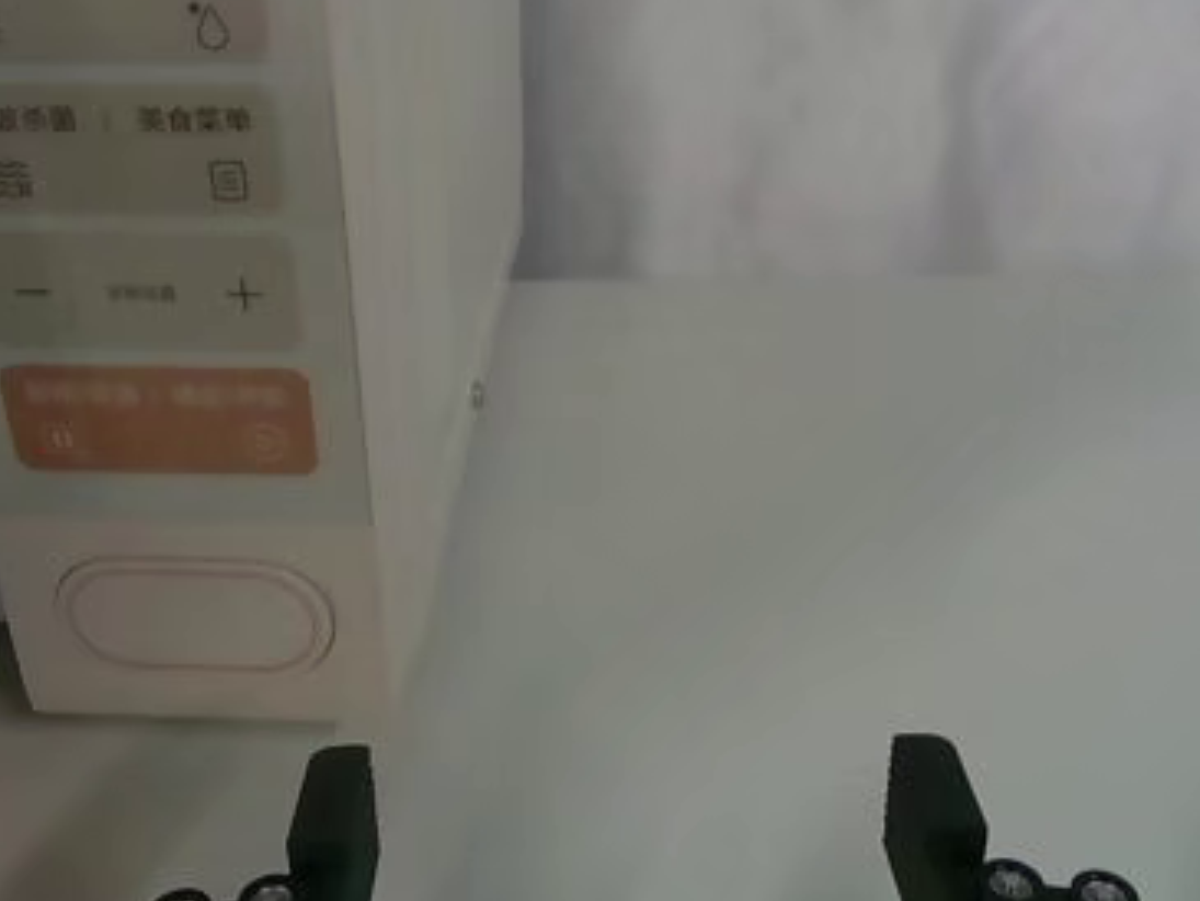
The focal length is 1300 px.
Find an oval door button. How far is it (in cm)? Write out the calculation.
Pixel: (195, 613)
Edges: (60, 607), (332, 621)
Apparent span = √((332 − 60)² + (621 − 607)²) = 272 px
Actual span ≈ 5.6 cm
Depth = focal length × actual span ÷ apparent span = 1300 × 5.6 ÷ 272 = 26.8 cm
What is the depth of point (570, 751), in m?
0.288
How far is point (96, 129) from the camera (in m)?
0.217
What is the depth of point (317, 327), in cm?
23.2
